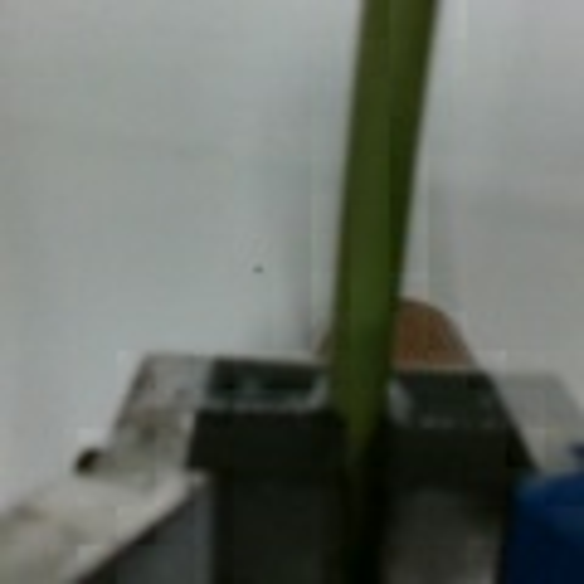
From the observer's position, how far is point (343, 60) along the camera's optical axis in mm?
365

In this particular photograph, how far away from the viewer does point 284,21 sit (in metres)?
0.357

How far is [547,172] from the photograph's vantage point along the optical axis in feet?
1.315

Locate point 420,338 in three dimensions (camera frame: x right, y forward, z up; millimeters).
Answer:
(54, 376, -12)

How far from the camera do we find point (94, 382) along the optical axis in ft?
1.391

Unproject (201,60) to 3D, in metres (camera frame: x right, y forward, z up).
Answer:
(-0.055, 0.362, 0.124)

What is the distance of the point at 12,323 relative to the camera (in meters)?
0.408

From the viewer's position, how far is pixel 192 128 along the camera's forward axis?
1.225 ft

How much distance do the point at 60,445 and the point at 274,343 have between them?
0.466 ft

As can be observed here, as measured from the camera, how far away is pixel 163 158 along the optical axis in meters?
0.378

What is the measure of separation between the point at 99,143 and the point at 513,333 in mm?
250

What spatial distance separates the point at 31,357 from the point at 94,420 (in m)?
0.051

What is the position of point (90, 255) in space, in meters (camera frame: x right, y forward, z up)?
(-0.121, 0.396, 0.032)

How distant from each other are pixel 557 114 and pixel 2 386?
1.111ft

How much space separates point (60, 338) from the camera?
0.412 meters

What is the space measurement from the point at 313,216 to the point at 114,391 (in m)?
0.154

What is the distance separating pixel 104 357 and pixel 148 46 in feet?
0.556

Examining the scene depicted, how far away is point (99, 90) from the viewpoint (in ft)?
1.196
